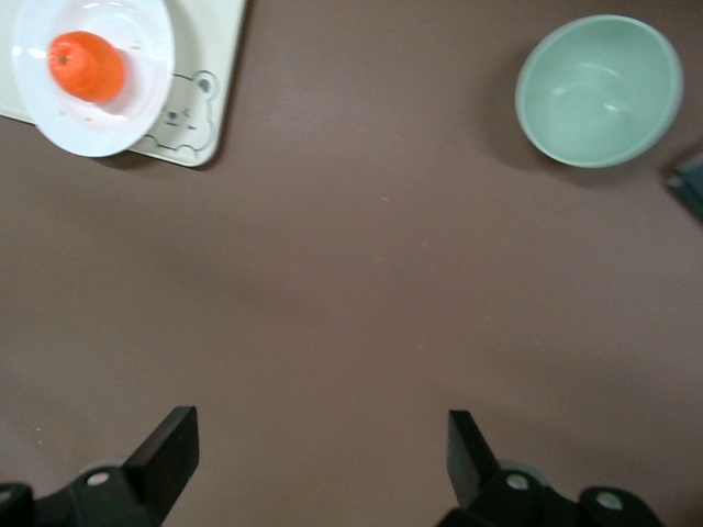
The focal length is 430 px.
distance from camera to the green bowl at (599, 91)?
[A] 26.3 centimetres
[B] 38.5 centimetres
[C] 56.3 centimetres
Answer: B
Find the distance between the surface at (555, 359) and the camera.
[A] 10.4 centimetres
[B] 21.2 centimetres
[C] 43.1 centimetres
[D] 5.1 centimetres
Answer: C
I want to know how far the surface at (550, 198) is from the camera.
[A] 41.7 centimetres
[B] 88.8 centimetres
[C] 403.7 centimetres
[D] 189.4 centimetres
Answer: A
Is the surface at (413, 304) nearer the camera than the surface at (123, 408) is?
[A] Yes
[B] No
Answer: A
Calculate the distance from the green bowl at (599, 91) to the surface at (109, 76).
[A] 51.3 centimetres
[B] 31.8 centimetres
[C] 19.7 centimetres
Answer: A
